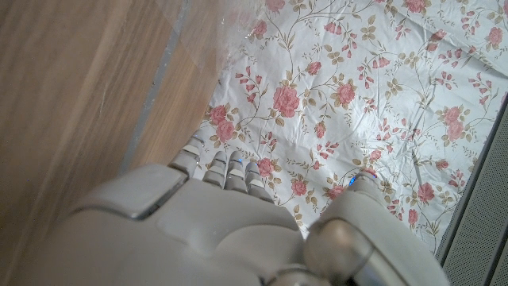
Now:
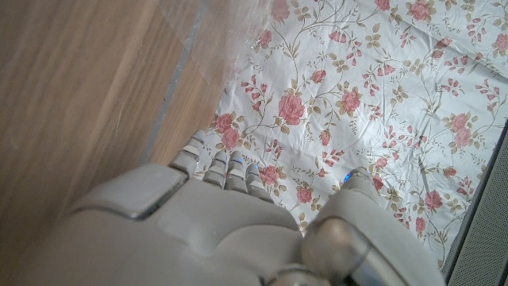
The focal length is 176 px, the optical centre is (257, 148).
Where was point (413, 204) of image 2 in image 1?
[406, 196]
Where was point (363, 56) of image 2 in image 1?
[358, 48]
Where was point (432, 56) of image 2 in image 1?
[427, 48]
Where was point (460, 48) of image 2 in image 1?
[454, 41]
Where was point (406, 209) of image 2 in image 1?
[398, 201]
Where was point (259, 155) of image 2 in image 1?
[254, 147]
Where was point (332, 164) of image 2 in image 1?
[326, 157]
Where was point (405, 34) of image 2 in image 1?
[400, 26]
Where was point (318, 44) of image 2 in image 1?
[313, 35]
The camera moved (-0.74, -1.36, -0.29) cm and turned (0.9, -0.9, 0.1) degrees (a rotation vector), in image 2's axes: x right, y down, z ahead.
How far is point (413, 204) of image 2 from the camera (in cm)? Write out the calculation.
Same point in image 1: (406, 196)
Lens distortion: small
With the camera's turn undone = (406, 196) rotated by (-0.9, 0.9, -0.1) degrees = (412, 199)
Shift in y = 199 - 204 = -5 px, too small to triangulate
Depth by eye ≈ 56.4 cm
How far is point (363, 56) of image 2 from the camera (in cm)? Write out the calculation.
Same point in image 1: (358, 48)
Lens distortion: small, but non-square pixels can throw off triangulation
Depth by eye ≈ 54.1 cm
